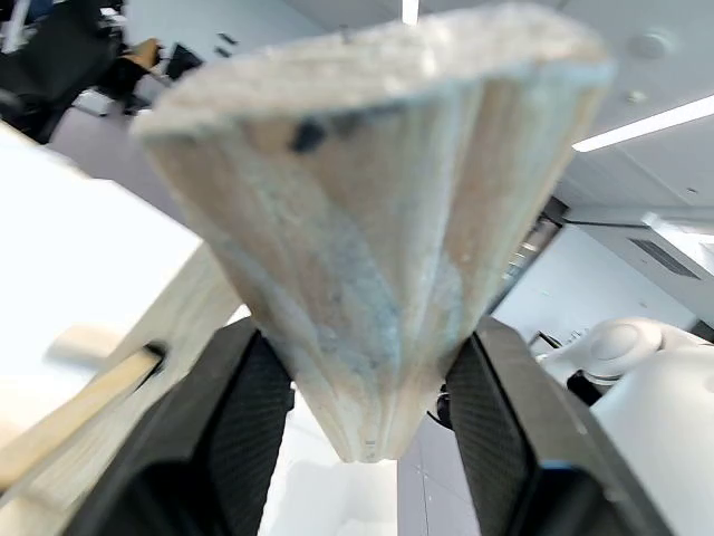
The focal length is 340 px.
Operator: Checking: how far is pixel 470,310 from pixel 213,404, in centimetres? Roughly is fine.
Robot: approximately 5 cm
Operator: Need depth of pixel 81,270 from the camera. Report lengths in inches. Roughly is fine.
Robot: approximately 16 in
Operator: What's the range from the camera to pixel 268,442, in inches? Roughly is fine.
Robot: approximately 3 in
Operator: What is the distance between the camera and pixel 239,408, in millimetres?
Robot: approximately 61 mm
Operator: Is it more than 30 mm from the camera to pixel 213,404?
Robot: yes
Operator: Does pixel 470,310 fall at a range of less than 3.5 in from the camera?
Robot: yes
